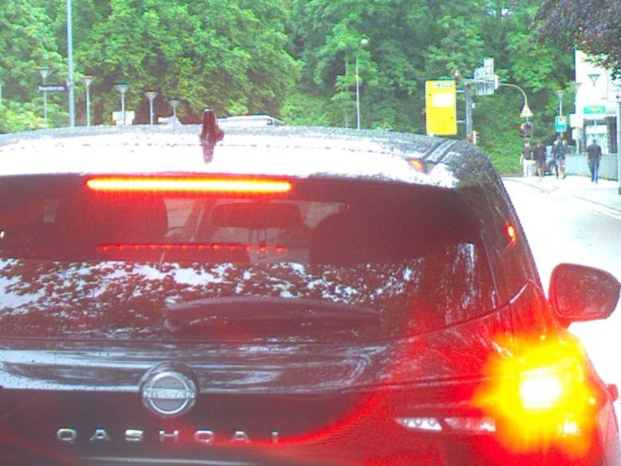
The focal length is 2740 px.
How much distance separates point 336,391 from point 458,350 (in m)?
0.24

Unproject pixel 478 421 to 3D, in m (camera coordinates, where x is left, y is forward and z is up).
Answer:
(-0.32, 5.17, -0.35)

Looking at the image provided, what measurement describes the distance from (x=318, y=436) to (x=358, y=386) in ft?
0.40

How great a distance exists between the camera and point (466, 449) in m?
5.18

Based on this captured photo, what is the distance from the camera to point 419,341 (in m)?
5.15

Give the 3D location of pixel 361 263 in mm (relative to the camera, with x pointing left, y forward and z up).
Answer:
(-95, 5159, -58)

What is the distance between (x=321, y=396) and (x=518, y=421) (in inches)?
14.9

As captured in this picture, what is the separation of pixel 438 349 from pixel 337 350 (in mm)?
191

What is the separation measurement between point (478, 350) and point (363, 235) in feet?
1.01

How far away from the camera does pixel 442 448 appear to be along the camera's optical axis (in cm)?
511

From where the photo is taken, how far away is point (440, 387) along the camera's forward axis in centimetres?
514

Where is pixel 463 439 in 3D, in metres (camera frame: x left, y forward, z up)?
(-0.29, 5.17, -0.39)

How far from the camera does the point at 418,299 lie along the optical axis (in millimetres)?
5162

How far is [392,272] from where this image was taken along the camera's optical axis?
5468 millimetres

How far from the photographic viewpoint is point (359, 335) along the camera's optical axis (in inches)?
204

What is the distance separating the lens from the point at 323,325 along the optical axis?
17.0ft

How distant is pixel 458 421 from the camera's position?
16.9 feet

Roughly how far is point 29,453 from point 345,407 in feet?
1.97
